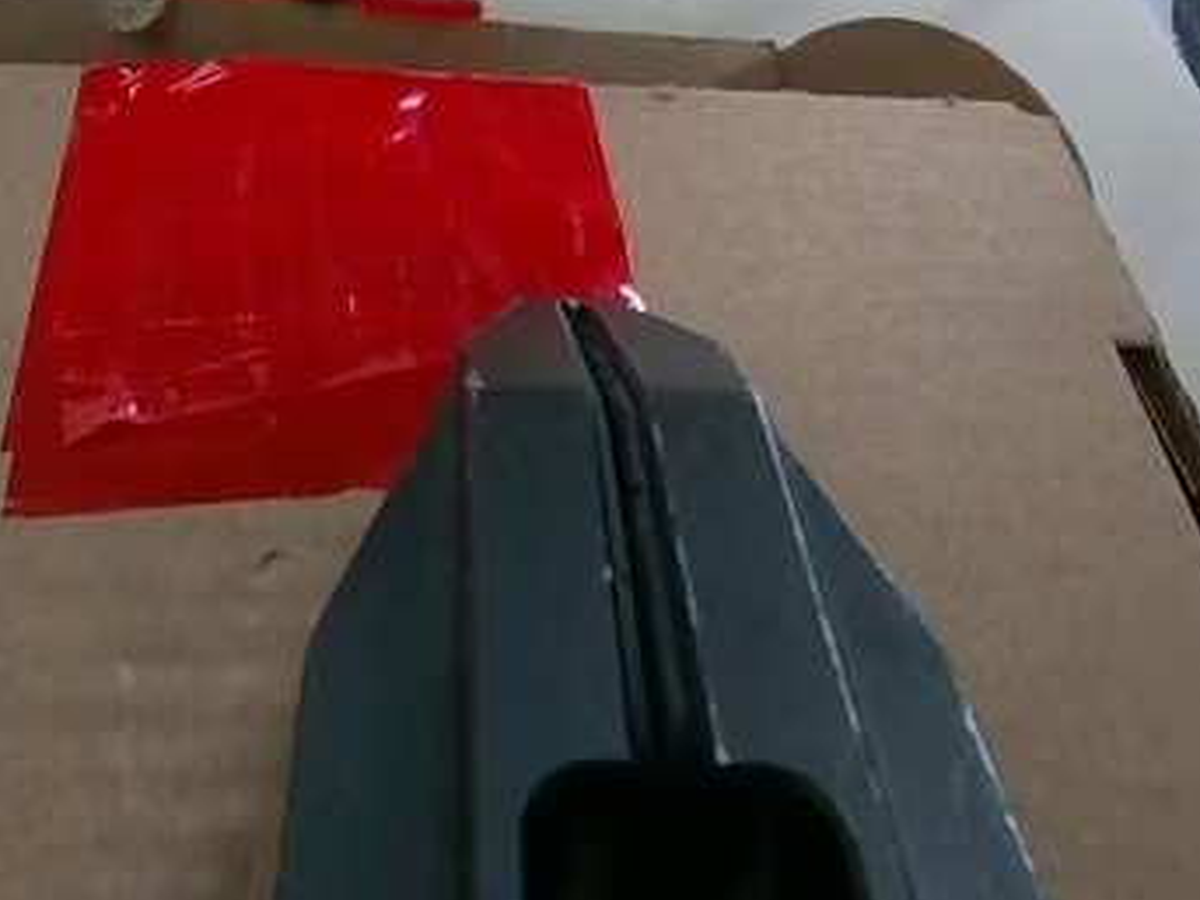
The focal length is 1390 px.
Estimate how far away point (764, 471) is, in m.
0.071
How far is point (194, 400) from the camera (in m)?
0.103
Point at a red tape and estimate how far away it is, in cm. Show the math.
Position in the image: (281, 239)
Edge pixels: (36, 292), (626, 263)
Size in pixels = √((626 − 36)² + (292 − 263)²) = 591 px
True size ≈ 4.7 cm
Distance from the camera = focal length × true size ÷ size in pixels = 1390 × 4.7 ÷ 591 = 11.1 cm
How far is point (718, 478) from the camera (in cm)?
7.0
